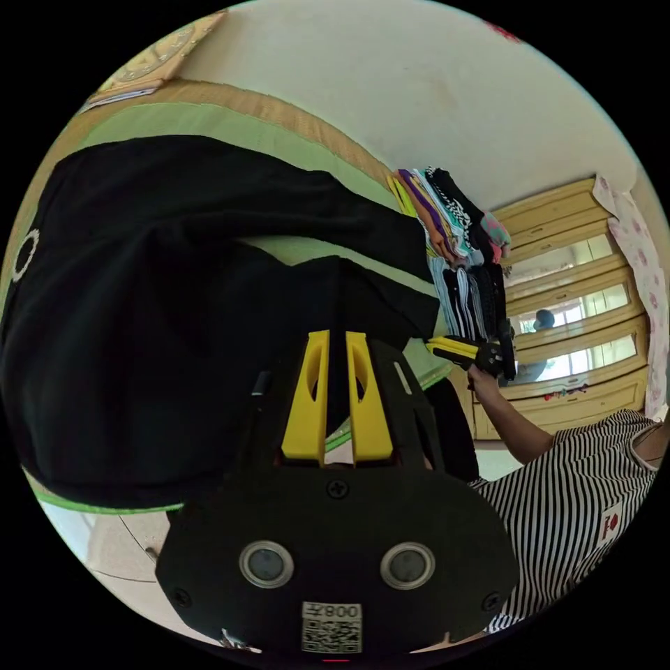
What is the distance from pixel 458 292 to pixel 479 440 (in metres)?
1.57

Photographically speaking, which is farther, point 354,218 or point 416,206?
point 416,206

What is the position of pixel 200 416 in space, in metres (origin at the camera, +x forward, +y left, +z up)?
(0.165, 0.142, -0.078)

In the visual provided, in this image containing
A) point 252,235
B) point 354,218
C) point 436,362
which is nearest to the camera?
point 252,235

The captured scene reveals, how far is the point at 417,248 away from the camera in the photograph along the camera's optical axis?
2.063 ft

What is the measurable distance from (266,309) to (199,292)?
0.09 m

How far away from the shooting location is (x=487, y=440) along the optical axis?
1.34 m

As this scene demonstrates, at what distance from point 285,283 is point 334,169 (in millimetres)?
457

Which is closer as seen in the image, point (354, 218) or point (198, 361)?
point (198, 361)

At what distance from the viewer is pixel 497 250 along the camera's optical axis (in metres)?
0.88

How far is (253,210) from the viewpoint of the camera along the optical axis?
10.15 inches

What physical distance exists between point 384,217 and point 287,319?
0.50 m

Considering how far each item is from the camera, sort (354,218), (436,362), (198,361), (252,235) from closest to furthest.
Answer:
(198,361) → (252,235) → (354,218) → (436,362)

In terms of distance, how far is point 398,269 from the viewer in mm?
524

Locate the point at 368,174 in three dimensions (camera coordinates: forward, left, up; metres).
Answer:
(0.588, -0.118, 0.637)

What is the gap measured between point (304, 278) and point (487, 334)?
1137 mm

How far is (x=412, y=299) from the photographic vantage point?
0.49m

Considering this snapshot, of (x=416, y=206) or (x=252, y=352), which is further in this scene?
(x=416, y=206)

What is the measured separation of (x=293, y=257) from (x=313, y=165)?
325mm

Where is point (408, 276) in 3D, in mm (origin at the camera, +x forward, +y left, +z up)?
(561, -219, 199)

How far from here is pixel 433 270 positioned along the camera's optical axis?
2.391 feet

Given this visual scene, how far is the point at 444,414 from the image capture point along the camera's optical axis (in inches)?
18.95

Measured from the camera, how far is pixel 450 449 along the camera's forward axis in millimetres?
410
